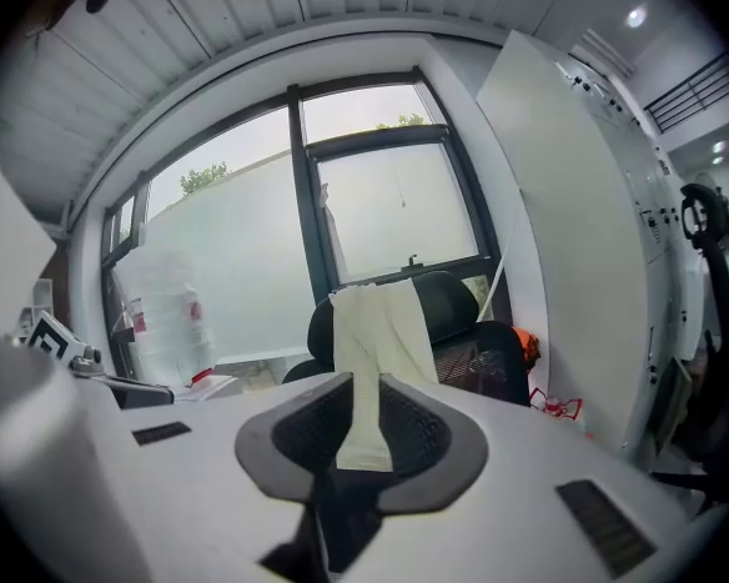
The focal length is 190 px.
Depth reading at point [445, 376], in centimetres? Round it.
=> 34cm
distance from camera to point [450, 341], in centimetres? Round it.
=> 38cm
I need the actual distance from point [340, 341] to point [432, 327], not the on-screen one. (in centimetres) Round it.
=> 19cm
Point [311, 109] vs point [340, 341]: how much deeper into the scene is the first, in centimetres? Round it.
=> 61cm
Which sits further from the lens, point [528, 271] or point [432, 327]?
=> point [528, 271]
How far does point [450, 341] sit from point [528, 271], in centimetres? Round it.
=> 66cm
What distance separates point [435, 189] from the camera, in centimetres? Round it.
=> 93cm
